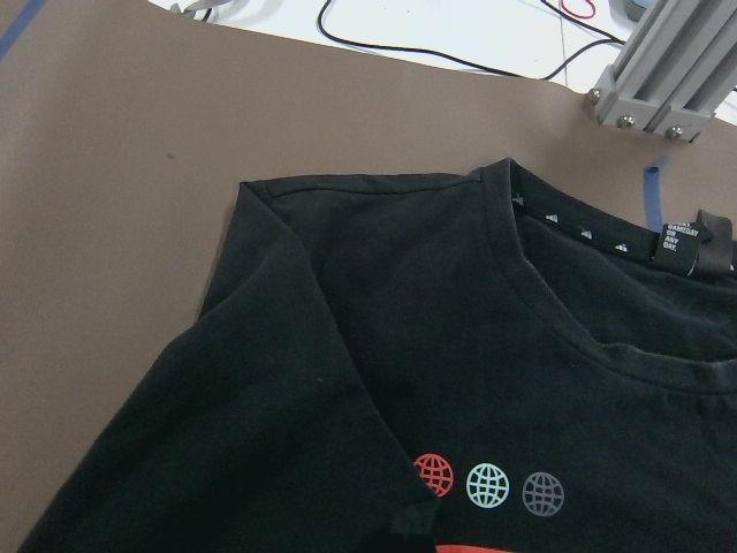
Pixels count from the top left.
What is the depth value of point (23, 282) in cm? The depth of point (23, 282) is 24.7 cm.
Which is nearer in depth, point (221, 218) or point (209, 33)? Measured from the camera, the closer of point (221, 218) and point (209, 33) is point (221, 218).
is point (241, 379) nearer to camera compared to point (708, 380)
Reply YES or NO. YES
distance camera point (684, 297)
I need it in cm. The camera is separated from point (684, 297) by 28.9 cm.
